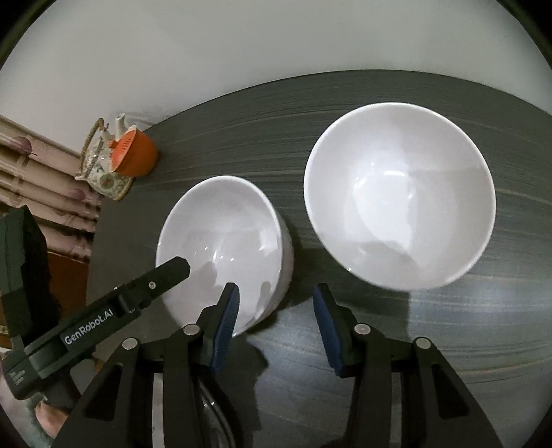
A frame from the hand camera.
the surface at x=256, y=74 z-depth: 0.25 metres.
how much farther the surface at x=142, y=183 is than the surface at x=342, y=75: 0.11 metres.
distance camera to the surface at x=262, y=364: 0.16 metres.
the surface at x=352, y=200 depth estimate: 0.15 metres.
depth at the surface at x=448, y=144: 0.11 metres.
